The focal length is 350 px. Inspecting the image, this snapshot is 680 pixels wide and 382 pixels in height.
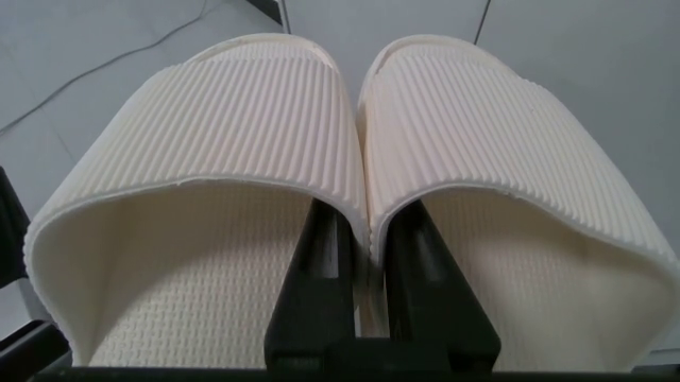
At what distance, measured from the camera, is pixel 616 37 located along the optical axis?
0.212 m

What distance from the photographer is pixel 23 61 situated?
3.734 feet

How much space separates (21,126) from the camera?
101.2cm

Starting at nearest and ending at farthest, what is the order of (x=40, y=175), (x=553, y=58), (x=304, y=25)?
(x=553, y=58) → (x=304, y=25) → (x=40, y=175)

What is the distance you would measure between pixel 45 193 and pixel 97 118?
24.1 centimetres

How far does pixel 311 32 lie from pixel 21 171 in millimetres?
955

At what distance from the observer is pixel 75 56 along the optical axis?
111.4cm

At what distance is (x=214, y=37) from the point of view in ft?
3.522

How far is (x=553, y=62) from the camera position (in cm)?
24.9

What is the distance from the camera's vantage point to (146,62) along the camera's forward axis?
1056 millimetres

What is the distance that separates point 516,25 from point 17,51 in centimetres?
154.7

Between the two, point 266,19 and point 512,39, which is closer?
point 512,39

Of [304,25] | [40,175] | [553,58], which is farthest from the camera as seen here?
[40,175]

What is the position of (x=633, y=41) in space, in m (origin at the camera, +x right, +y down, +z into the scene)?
(0.177, -0.089, 0.207)

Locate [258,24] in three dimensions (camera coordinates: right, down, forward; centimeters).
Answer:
(-24.2, -51.2, 107.3)

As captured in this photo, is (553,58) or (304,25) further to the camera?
(304,25)

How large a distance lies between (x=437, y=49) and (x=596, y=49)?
12.6cm

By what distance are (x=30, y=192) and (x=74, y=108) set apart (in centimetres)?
27.0

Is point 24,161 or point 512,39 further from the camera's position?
point 24,161

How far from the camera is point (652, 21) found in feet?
0.639

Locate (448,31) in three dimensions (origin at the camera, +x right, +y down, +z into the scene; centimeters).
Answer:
(9.9, -14.1, 30.6)

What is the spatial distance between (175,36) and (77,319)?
3.901ft

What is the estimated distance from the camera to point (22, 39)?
119.0 centimetres
